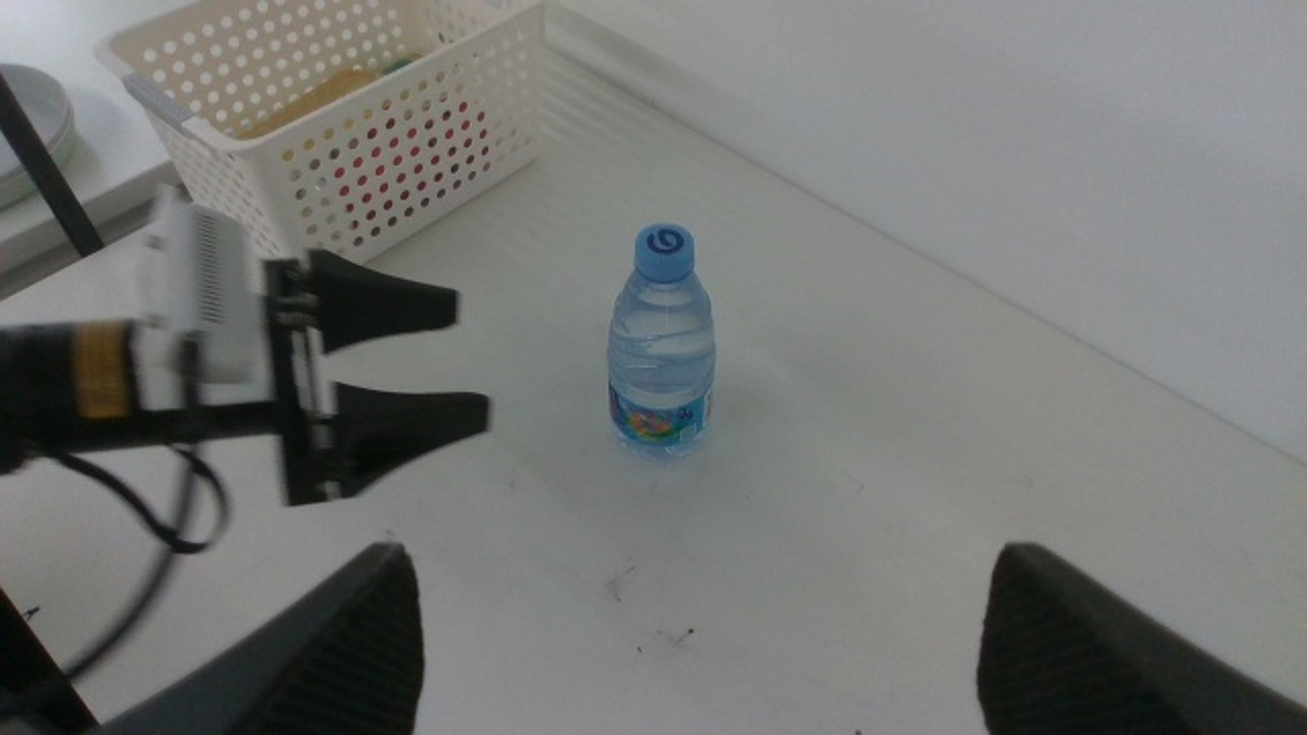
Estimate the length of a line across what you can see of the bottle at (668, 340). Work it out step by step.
Actual span ~ 5.8 cm
Opposite edges: (609, 340), (713, 340)
Span in the image = 713 - 609 = 104 px
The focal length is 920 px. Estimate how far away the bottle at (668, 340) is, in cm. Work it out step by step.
Depth = focal length * actual span / span in the image = 920 * 5.8 / 104 = 51.3 cm
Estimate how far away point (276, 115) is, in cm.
73.5
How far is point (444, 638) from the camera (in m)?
0.512
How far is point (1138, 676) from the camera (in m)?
0.084
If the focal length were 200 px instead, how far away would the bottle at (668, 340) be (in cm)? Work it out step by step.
Depth = focal length * actual span / span in the image = 200 * 5.8 / 104 = 11.2 cm
